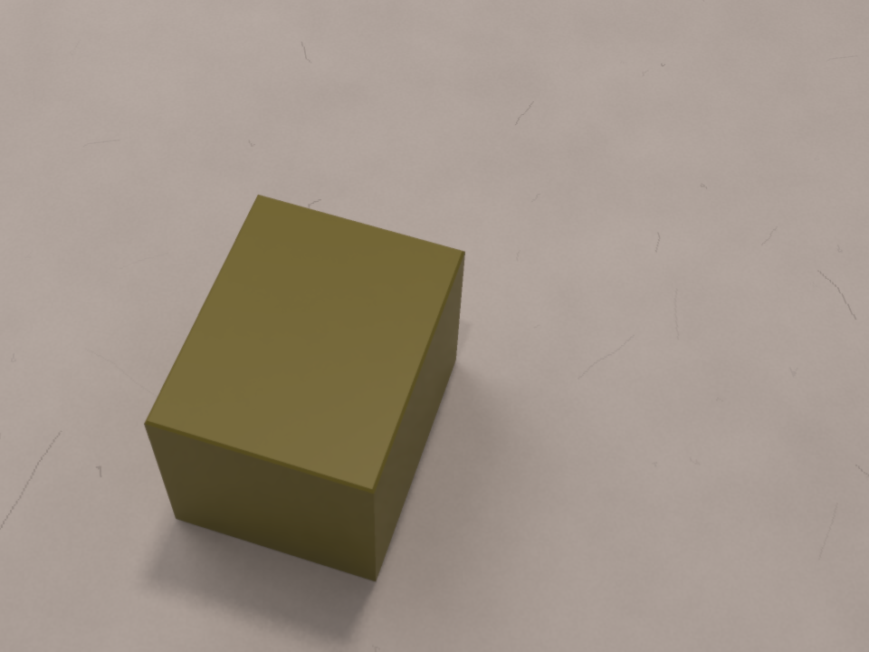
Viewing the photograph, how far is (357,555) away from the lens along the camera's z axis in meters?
0.268

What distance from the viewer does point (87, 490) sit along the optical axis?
287 mm

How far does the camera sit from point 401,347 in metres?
0.257

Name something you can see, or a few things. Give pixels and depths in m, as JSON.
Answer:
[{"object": "block", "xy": [310, 385], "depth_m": 0.252}]

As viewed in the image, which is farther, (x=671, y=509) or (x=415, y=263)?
(x=671, y=509)

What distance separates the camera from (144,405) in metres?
0.299

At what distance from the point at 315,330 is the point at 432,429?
0.051 m

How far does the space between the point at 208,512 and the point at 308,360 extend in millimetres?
44

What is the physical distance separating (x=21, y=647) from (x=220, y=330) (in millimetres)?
78

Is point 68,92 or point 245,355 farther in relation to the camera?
point 68,92

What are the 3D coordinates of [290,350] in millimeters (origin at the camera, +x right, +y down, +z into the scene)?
(-28, 5, 256)

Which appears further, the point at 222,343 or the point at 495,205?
the point at 495,205

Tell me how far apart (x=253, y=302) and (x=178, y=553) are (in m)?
0.059

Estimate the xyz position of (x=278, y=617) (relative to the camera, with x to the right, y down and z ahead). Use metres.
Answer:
(-0.033, 0.061, 0.273)

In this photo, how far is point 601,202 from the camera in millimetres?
334

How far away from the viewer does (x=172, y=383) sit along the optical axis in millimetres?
251

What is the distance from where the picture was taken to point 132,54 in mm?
357

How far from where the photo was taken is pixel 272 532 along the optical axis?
0.893 ft
